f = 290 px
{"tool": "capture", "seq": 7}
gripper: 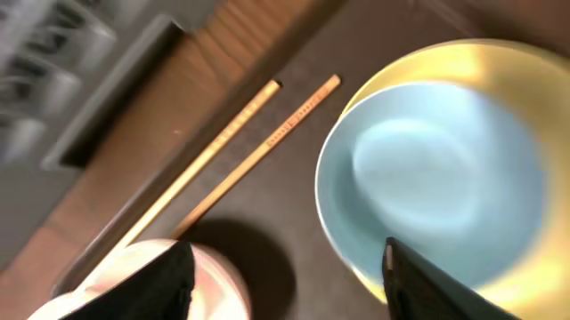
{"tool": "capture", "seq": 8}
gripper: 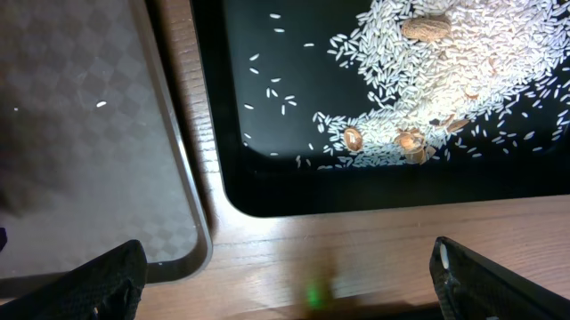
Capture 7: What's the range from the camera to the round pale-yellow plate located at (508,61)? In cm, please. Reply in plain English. The round pale-yellow plate located at (508,61) sits 18.5 centimeters from the camera.
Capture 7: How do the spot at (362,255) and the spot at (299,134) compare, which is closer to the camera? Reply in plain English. Of the spot at (362,255) and the spot at (299,134), nearest the camera position is the spot at (362,255).
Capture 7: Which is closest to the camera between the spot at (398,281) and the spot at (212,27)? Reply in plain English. Depth-wise, of the spot at (398,281) and the spot at (212,27), the nearer is the spot at (398,281).
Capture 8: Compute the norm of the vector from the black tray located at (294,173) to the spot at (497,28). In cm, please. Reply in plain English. A straight line from the black tray located at (294,173) to the spot at (497,28) would be 16.4 centimeters long.
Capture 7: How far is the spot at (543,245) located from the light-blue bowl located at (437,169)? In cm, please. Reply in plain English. The 3D distance between the spot at (543,245) and the light-blue bowl located at (437,169) comes to 7.8 centimeters.
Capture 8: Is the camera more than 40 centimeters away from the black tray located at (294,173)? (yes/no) no
